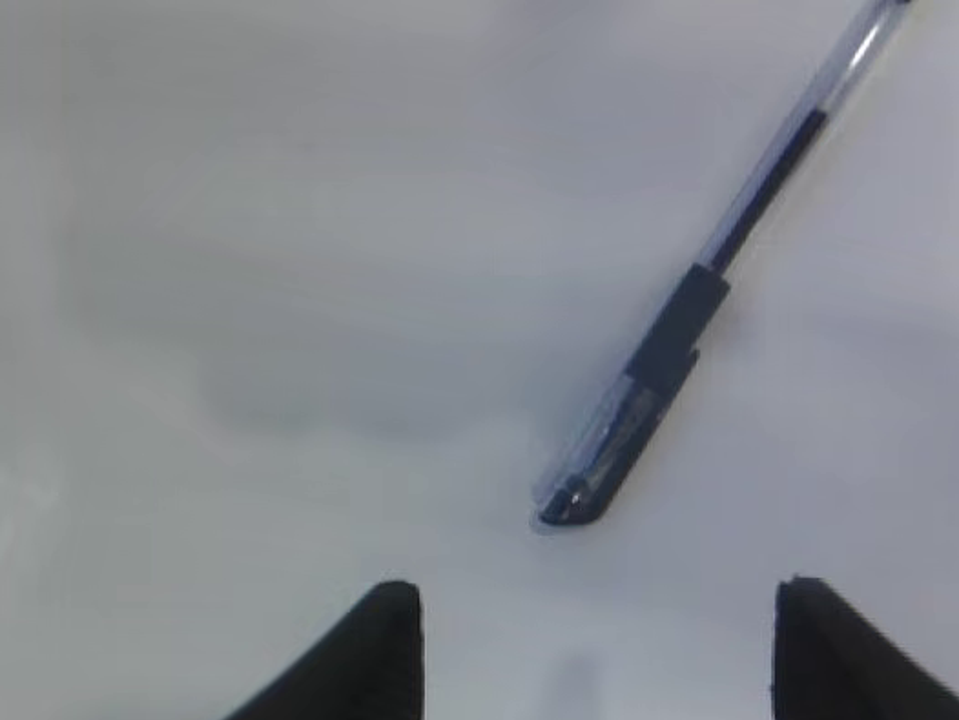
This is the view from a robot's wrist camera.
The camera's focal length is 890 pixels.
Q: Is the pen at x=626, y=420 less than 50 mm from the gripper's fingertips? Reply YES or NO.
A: NO
